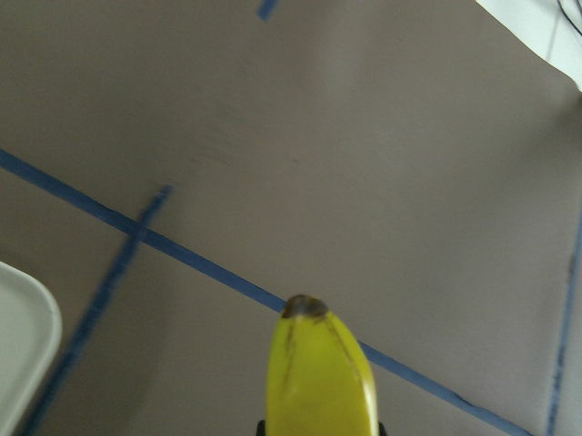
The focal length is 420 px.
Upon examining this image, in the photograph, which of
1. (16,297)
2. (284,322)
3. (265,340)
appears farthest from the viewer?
(265,340)

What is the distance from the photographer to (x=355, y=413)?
0.425 feet

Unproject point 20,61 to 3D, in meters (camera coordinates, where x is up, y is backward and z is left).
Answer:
(0.106, -0.279, 0.180)

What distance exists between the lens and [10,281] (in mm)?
251

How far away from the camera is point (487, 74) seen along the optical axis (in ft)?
1.484

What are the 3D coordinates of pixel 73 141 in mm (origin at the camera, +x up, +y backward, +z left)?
(53, -283, 146)

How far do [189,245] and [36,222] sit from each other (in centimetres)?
9.6

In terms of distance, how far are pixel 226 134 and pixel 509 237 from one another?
296 millimetres

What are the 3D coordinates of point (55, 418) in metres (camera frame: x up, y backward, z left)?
(-0.118, -0.251, 0.141)

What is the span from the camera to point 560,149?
47.7 cm

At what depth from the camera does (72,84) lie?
0.948ft

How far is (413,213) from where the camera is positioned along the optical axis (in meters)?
0.381

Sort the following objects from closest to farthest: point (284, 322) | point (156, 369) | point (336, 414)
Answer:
point (336, 414) → point (284, 322) → point (156, 369)

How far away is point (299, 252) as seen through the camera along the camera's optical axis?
1.087ft

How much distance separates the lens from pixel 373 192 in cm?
36.8

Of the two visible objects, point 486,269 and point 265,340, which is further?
point 486,269

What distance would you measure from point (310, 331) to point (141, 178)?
196 mm

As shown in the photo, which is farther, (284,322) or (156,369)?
(156,369)

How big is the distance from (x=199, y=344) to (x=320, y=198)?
0.481ft

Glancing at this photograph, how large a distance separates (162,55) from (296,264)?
0.188 m

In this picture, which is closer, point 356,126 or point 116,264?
point 116,264

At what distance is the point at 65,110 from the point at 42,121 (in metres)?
0.016

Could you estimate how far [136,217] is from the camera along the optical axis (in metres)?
0.289
